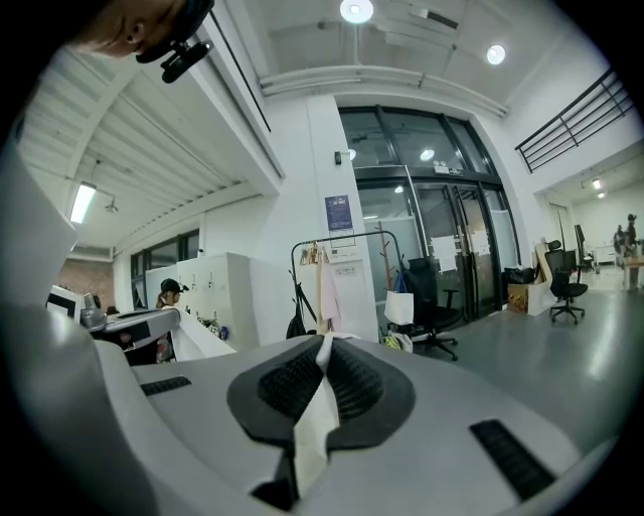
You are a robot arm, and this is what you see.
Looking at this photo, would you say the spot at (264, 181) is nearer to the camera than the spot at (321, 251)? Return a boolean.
False

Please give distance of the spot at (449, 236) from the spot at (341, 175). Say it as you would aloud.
Two hundred one centimetres.

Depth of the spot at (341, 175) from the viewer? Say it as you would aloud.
One hundred ninety-three centimetres.

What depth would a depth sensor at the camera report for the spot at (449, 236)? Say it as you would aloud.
Two hundred thirteen centimetres.

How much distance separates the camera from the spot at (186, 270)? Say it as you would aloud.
One hundred fifty-three centimetres.

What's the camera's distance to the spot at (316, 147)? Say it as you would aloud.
Two hundred one centimetres.

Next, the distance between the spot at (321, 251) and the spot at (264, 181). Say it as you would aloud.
One hundred fourteen centimetres.

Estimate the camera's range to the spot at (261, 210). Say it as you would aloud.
One hundred ninety-eight centimetres.

